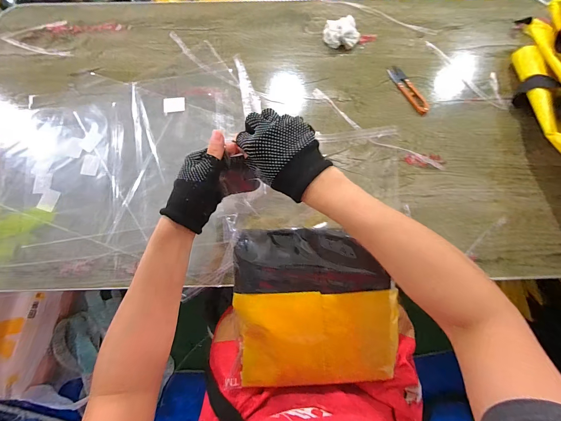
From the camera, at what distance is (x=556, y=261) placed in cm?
47.2

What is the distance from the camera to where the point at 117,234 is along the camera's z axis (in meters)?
0.492

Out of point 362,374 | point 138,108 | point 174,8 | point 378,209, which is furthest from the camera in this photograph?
point 174,8

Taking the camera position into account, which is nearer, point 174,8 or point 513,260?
point 513,260

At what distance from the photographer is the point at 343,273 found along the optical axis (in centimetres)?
37.2

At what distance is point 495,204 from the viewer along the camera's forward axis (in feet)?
1.650

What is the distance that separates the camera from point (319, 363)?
41.0cm

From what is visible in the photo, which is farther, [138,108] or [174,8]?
[174,8]

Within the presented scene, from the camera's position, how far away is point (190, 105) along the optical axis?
546 mm

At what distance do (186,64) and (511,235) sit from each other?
69.2cm

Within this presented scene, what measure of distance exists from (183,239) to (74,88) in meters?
0.466

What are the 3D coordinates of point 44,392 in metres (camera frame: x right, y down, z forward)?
(-0.664, 0.512, 0.790)

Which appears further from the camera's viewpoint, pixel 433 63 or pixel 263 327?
pixel 433 63

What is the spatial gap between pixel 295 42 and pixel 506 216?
20.70 inches

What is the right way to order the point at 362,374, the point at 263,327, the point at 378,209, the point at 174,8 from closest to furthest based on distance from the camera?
the point at 378,209 < the point at 263,327 < the point at 362,374 < the point at 174,8

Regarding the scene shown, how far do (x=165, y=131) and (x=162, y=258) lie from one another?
0.990ft

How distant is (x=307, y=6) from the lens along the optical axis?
1.982ft

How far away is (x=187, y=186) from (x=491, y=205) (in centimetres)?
51.8

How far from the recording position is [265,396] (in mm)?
441

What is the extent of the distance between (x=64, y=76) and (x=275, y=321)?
0.631 m

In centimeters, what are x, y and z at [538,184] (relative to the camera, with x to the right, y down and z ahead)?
(47.5, -4.8, 51.8)

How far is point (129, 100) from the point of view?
55.8cm

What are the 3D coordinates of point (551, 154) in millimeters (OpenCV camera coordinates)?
(493, -102, 511)
